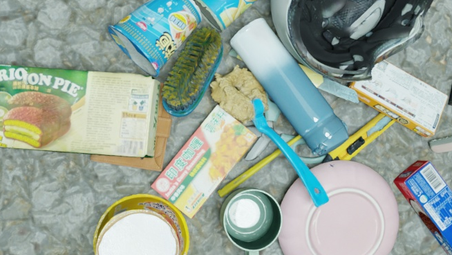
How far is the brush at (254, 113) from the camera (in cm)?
91.6
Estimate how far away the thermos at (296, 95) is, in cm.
92.8
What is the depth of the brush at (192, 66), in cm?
92.9
